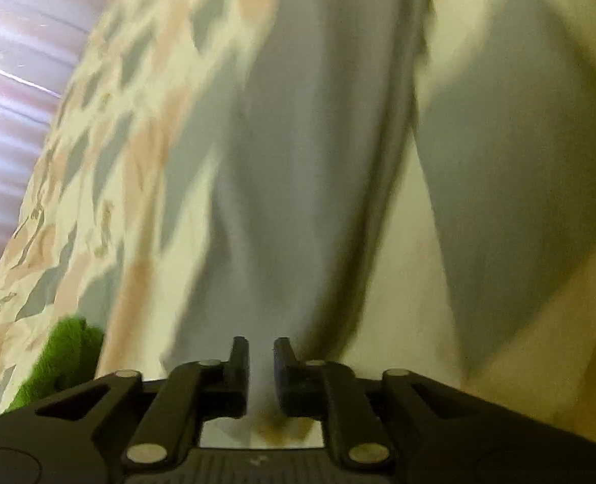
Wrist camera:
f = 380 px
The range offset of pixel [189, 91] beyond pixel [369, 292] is 7.8 inches.
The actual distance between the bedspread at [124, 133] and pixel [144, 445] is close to 20.5 inches.
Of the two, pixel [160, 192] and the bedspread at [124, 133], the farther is the bedspread at [124, 133].
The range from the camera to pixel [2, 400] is 14.7 inches.
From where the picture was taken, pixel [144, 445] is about 2.3 inches away.
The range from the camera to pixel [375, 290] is 6.5 inches.
